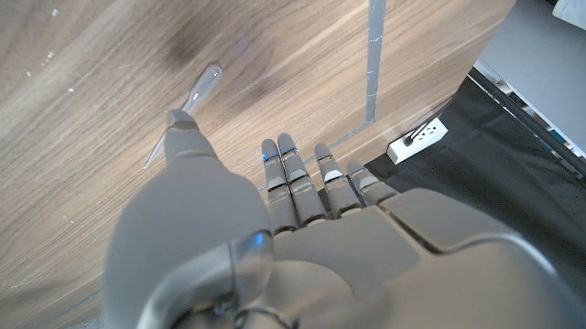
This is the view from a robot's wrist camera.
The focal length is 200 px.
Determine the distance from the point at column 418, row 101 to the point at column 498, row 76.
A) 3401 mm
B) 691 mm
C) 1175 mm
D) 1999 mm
C) 1175 mm
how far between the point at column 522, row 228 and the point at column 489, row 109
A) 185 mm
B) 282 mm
B) 282 mm
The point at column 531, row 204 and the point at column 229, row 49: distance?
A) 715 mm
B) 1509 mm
A) 715 mm
